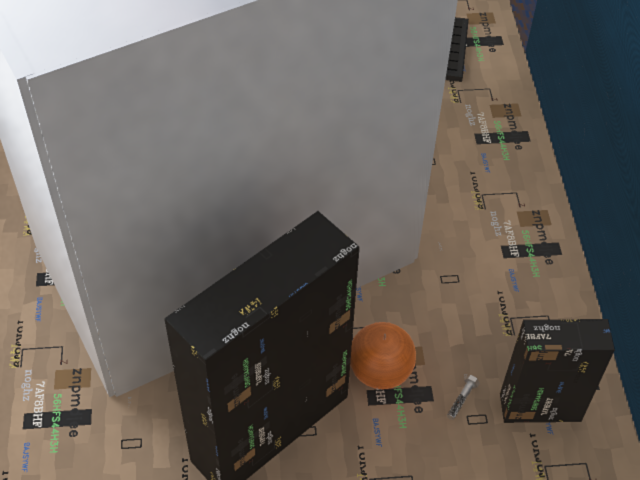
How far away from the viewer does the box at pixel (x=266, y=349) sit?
3.3 ft
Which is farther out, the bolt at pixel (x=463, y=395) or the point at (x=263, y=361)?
the bolt at pixel (x=463, y=395)
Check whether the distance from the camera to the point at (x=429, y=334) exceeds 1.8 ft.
yes
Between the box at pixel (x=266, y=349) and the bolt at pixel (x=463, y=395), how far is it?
1.1 ft
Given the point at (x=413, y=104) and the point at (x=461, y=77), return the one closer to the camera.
the point at (x=413, y=104)
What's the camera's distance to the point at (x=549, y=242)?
4.5 ft
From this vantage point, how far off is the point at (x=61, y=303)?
4.3 ft
